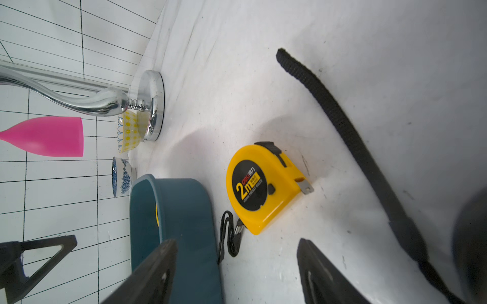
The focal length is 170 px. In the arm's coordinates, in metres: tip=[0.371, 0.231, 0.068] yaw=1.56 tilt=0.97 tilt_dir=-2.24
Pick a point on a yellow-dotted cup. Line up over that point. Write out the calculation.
Yellow-dotted cup: pixel (128, 132)
Spot straight below the gripper: (291, 227)
Offset right in the image ≈ -0.417 m
Offset up in the image ≈ 0.118 m
Image right, in the arm's axes = (cos(yaw), sin(yaw)) = (cos(1.56), sin(1.56)) = (0.011, 1.000)
Image up, in the arm's axes = (-sin(yaw), cos(yaw)) = (-1.000, 0.011)
Move = offset right * image right + offset up * image up = -0.417 * (0.011, 1.000) + 0.118 * (-1.000, 0.011) = (-0.123, -0.416) m
Goal = tip + move = (0.371, 0.231) + (-0.123, -0.416) = (0.248, -0.185) m
Length of the move = sqrt((-0.123)^2 + (-0.416)^2) = 0.434 m
Lined up before moving (within 0.02 m)? 0.434 >= 0.02, so no
